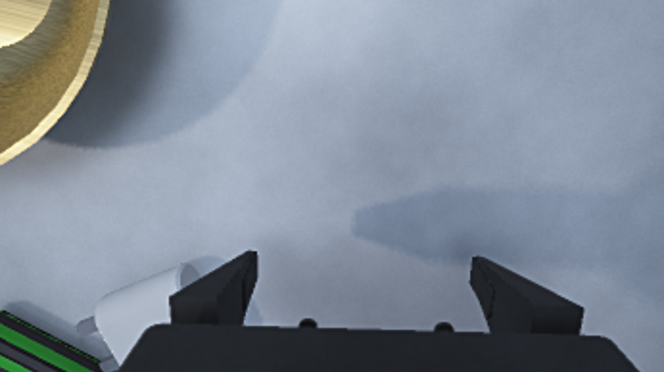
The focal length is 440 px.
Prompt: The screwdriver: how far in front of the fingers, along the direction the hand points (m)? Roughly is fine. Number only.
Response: 0.02

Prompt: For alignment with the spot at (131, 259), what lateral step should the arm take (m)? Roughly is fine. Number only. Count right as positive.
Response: -0.11

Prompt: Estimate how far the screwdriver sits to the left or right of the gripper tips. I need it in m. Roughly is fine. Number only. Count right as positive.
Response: -0.15

